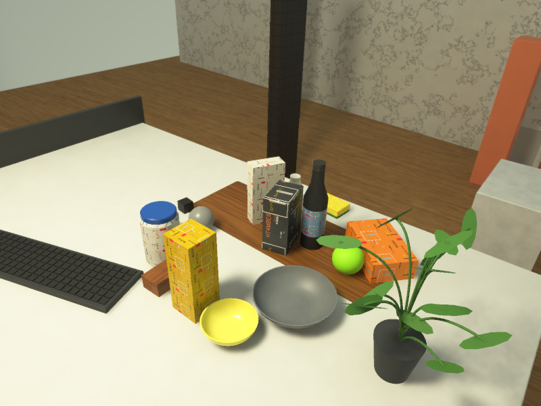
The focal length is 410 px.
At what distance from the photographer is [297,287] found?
2.999 ft

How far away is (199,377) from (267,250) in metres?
0.38

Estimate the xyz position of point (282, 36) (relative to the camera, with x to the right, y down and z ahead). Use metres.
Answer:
(0.066, -0.932, 2.313)

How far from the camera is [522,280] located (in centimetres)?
96.6

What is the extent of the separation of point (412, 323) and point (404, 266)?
288mm

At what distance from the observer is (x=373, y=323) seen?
842 millimetres

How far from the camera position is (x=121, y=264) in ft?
3.21

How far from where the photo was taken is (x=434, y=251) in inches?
21.26

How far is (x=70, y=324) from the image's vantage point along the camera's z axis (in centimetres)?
81.8

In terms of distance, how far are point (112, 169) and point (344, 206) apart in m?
0.79

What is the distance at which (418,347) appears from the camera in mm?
694

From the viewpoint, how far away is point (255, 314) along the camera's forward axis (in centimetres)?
80.9

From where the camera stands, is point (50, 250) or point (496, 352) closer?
point (496, 352)

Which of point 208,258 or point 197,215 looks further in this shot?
point 197,215

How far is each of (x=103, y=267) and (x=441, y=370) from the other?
723 mm

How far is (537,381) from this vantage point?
1.58 metres

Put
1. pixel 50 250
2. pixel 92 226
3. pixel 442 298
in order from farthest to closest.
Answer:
pixel 92 226
pixel 50 250
pixel 442 298

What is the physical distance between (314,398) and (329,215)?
1.890 feet

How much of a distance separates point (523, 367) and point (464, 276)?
0.25m

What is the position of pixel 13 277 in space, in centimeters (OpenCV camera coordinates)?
(-56.7, 16.5, 90.8)

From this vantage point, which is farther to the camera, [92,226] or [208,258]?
[92,226]

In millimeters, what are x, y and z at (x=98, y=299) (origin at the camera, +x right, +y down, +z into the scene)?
(-357, 200, 855)

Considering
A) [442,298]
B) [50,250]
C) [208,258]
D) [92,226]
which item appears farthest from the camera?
[92,226]
